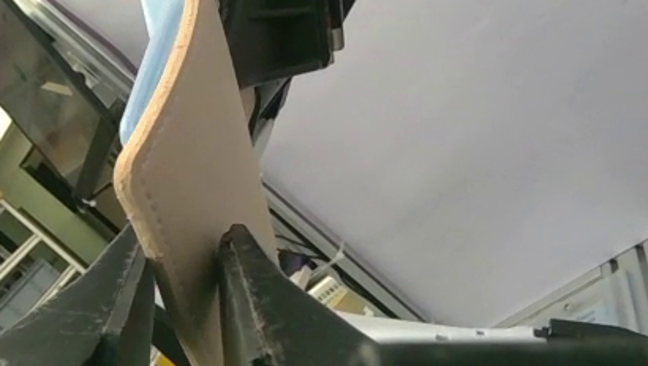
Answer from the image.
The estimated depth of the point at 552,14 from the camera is 672 mm.
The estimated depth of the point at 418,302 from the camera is 885 mm.
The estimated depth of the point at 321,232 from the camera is 851 mm.
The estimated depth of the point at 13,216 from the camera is 4131 mm.
